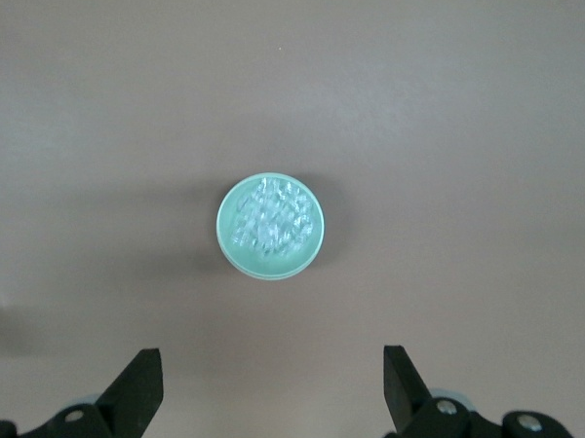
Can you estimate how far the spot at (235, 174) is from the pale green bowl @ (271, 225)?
8.6 cm
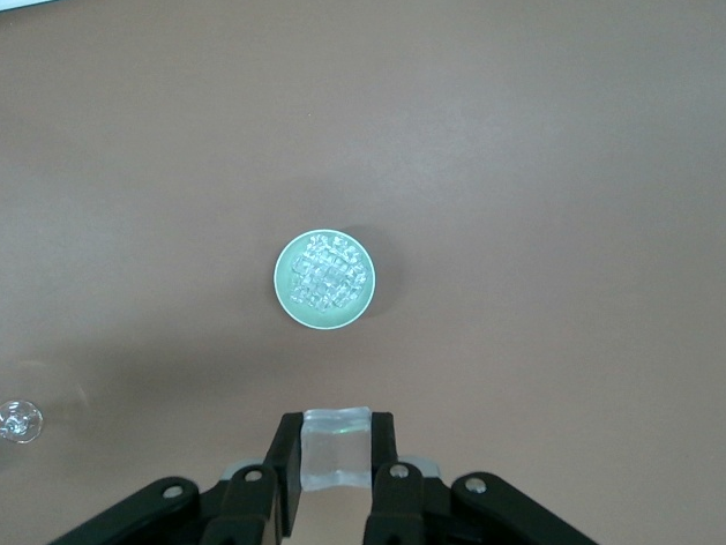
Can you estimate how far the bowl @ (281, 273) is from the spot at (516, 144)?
36.9 cm
